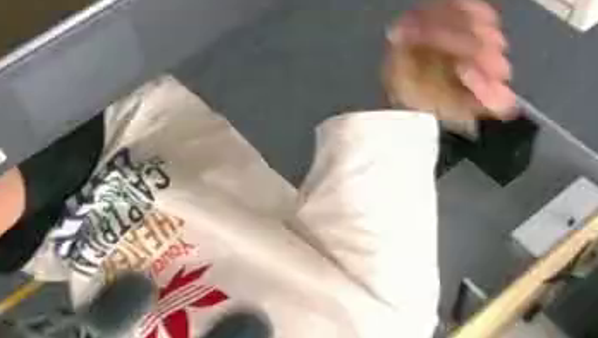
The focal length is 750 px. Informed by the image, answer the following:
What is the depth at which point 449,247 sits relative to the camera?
2.763 metres

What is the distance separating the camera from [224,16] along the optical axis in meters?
0.699

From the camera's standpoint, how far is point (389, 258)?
767mm

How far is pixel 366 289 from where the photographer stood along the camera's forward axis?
774 millimetres

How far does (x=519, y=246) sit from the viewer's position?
2.650m

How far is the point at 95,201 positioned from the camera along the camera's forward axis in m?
0.884

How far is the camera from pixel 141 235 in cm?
86.0
